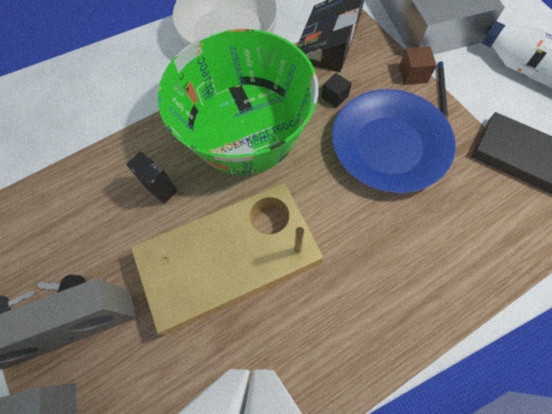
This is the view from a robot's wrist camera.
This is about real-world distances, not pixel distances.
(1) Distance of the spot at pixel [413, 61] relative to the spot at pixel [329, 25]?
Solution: roughly 12.5 cm
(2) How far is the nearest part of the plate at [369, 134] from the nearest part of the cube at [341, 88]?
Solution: roughly 1.3 cm
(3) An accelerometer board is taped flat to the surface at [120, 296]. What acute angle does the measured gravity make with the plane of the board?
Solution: roughly 0 degrees
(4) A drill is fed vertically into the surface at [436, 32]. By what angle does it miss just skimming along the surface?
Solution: roughly 0 degrees
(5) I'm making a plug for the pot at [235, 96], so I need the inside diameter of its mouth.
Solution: roughly 17.0 cm
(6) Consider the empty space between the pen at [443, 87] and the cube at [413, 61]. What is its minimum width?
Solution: roughly 1.3 cm
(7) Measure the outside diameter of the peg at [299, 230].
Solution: roughly 0.8 cm
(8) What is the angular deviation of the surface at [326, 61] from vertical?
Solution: roughly 0 degrees
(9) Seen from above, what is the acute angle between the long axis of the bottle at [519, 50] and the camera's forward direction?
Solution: roughly 49 degrees
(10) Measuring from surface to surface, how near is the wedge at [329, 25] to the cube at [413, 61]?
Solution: roughly 7.3 cm
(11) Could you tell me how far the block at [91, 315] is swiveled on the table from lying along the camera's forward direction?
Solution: roughly 72 degrees
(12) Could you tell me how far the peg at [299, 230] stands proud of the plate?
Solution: roughly 6.1 cm
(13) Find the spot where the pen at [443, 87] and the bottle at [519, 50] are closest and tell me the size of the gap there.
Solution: roughly 5.6 cm
